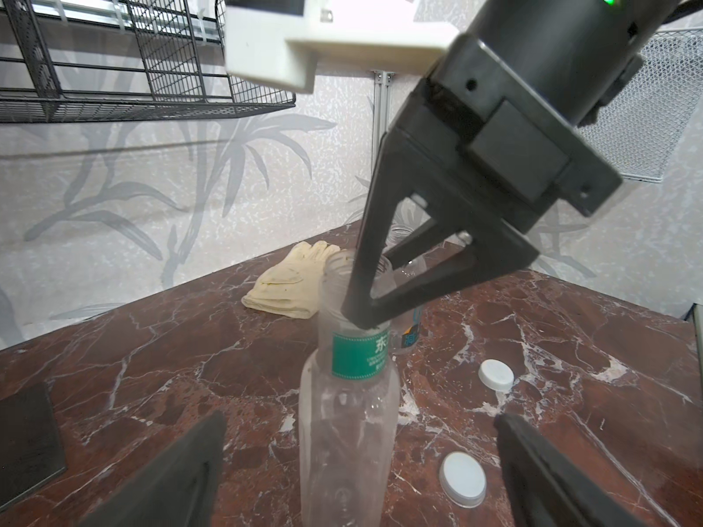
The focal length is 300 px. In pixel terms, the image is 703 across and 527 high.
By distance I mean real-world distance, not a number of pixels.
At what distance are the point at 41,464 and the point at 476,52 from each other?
44.9 cm

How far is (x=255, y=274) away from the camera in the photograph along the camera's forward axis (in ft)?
1.959

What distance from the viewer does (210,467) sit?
0.088m

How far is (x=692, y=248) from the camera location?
1.648ft

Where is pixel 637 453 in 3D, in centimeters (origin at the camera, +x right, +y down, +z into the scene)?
(29.2, 18.2, 29.6)

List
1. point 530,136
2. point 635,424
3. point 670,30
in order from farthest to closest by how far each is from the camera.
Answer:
point 670,30
point 635,424
point 530,136

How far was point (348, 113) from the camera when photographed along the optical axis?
78.1cm

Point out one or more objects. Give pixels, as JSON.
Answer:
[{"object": "green-banded bottle", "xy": [349, 433]}]

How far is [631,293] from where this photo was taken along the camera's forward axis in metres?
0.578

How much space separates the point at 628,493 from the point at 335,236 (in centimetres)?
63.6

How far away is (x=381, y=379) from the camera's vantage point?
0.162m

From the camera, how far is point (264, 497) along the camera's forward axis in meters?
0.266

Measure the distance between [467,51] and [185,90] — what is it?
0.546m

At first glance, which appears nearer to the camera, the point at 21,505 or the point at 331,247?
the point at 21,505

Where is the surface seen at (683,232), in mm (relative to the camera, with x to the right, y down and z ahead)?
(582, -50, 504)

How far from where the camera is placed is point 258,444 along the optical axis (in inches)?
12.02

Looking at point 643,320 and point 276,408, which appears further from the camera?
point 643,320

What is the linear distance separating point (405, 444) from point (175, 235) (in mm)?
519
